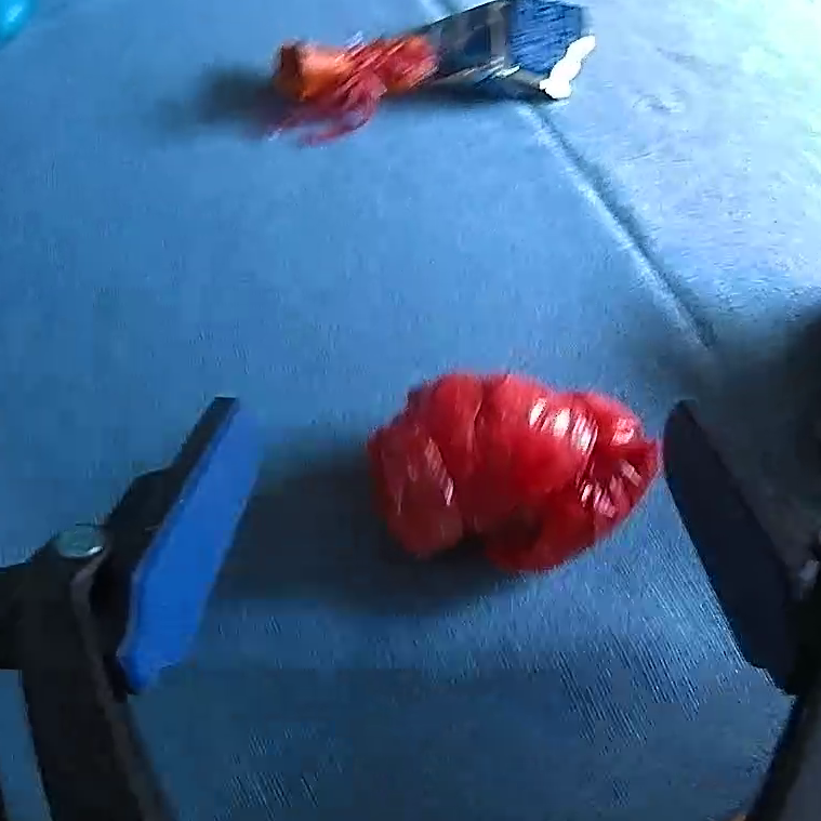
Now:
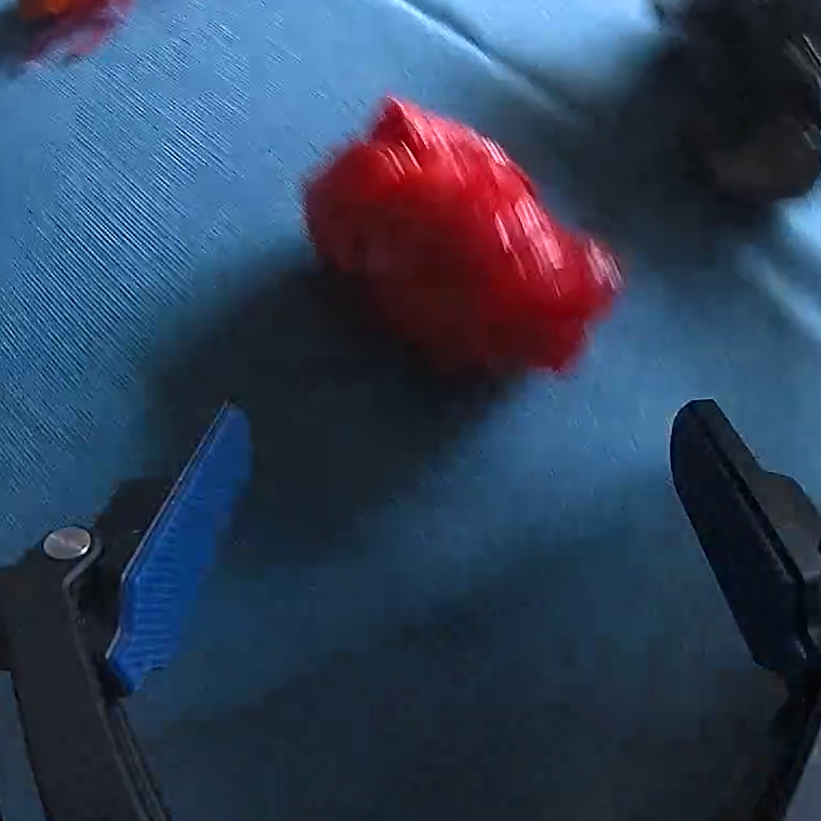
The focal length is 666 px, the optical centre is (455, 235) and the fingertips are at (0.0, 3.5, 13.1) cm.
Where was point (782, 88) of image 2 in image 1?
out of view
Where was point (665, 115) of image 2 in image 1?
[798, 378]
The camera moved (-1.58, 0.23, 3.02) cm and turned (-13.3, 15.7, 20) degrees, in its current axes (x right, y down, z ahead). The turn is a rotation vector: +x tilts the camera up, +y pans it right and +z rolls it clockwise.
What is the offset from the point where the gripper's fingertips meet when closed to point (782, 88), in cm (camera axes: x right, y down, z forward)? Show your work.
In image 1: out of view, so can't triangulate
Depth ≈ 21.0 cm
Right of the camera ≈ 11.5 cm
Down from the camera ≈ -5.2 cm
From the fingertips = (right, down, depth) − fingertips = (11.5, -5.2, 21.0) − (0.0, 3.5, 13.1) = (11.5, -8.7, 7.9) cm
Between the fingers? no
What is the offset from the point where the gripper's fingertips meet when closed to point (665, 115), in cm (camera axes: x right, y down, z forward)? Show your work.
In image 1: (798, 378)
Lens distortion: too large to triangulate
Depth ≈ 23.2 cm
Right of the camera ≈ 7.7 cm
Down from the camera ≈ -4.4 cm
From the fingertips = (right, down, depth) − fingertips = (7.7, -4.4, 23.2) − (0.0, 3.5, 13.1) = (7.7, -7.9, 10.1) cm
Between the fingers? no
